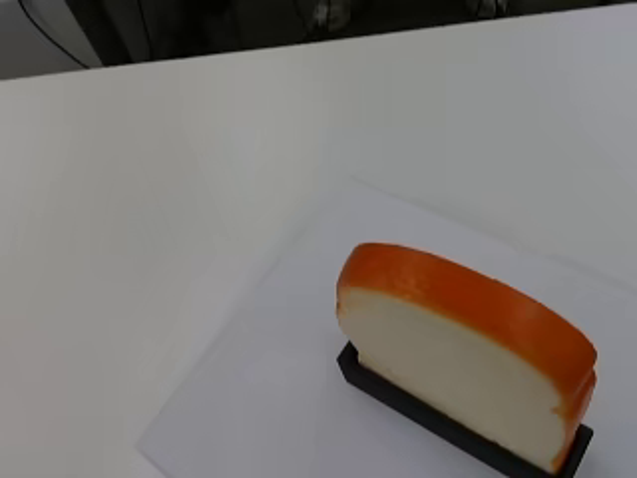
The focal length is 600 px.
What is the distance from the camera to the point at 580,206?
1.029 ft

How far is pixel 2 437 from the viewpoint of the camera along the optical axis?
294mm

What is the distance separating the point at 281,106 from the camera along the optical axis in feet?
1.267

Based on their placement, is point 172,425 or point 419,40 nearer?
point 172,425

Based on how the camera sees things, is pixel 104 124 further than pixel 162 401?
Yes

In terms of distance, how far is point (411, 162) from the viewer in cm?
34.6

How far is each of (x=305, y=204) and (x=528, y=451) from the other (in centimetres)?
17.6

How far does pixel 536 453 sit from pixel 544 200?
0.145 meters

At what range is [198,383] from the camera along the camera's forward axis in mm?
296

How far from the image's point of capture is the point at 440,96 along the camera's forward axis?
0.368 m

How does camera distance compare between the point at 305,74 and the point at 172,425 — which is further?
the point at 305,74

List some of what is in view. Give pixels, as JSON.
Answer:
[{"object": "bread", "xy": [466, 363]}]

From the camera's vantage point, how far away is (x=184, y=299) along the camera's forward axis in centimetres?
32.1

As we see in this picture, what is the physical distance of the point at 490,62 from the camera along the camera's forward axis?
375mm

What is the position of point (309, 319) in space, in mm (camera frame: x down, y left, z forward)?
(41, 6, 305)

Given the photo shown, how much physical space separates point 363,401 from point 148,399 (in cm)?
10.4

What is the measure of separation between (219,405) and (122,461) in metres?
0.050

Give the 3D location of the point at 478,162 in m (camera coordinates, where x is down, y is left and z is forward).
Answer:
(-0.043, -0.088, 0.338)
